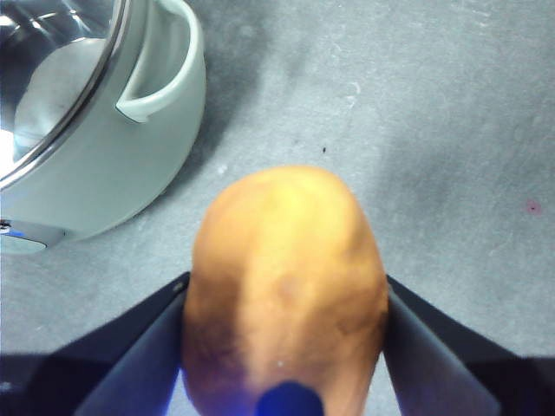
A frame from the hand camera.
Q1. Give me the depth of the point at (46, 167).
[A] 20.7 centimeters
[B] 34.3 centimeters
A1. A

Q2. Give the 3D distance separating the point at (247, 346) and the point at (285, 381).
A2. 1.1 centimeters

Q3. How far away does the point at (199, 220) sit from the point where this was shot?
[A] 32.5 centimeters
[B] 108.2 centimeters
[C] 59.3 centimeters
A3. A

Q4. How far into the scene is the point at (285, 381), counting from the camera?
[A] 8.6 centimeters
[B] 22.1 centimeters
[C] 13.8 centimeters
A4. A

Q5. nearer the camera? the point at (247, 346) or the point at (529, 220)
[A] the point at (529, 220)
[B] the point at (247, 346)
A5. B

